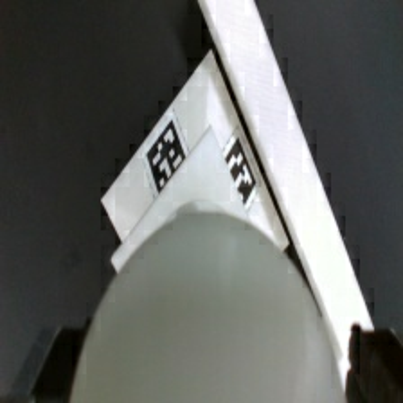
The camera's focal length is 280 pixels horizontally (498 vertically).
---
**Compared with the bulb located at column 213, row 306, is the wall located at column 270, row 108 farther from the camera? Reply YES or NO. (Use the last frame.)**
YES

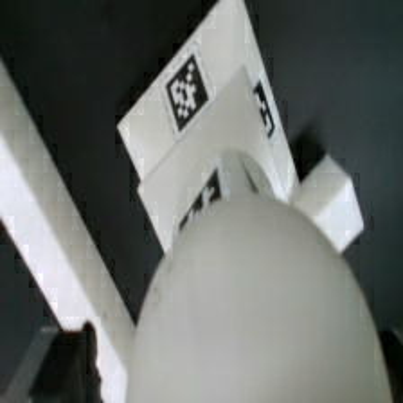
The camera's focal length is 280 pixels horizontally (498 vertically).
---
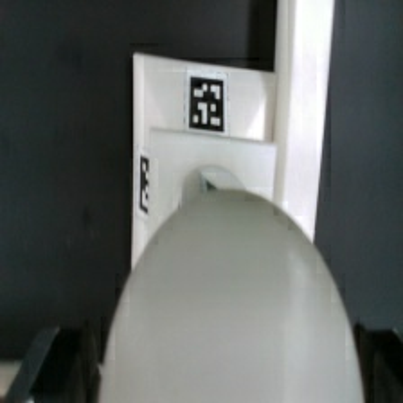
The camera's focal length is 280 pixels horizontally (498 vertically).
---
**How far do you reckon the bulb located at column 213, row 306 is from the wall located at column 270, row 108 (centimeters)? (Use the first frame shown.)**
About 10 cm

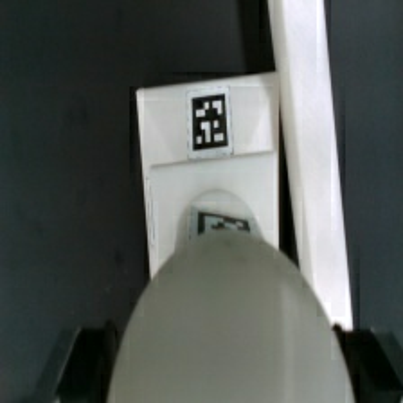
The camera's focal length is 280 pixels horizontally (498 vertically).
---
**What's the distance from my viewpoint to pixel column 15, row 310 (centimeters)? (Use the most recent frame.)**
About 20 cm

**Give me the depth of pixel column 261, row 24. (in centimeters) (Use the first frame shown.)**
About 15 cm

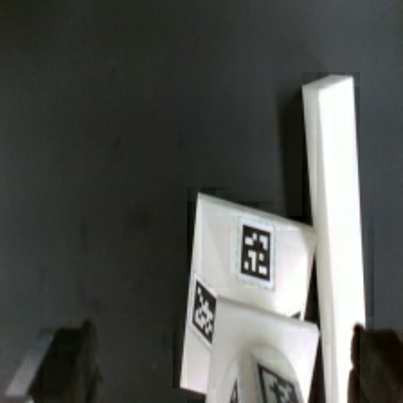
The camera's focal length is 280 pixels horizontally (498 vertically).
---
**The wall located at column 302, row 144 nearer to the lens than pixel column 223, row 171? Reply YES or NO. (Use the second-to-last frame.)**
NO

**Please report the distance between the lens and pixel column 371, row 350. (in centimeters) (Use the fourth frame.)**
About 8 cm

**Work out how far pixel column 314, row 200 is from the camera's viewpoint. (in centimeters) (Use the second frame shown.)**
About 18 cm

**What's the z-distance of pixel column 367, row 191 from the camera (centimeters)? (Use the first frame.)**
About 19 cm

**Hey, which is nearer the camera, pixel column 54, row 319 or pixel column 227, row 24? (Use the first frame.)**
Pixel column 227, row 24

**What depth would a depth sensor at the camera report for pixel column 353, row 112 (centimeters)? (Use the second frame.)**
About 19 cm

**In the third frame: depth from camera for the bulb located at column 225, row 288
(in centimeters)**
About 7 cm

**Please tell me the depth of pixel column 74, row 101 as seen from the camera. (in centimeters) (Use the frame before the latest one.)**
About 18 cm

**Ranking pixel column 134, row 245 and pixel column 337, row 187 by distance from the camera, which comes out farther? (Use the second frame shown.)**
Pixel column 134, row 245

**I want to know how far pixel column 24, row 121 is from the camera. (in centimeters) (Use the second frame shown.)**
About 17 cm

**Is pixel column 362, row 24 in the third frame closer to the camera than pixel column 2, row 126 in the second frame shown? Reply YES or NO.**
NO

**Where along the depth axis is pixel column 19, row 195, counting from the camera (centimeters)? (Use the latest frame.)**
About 21 cm

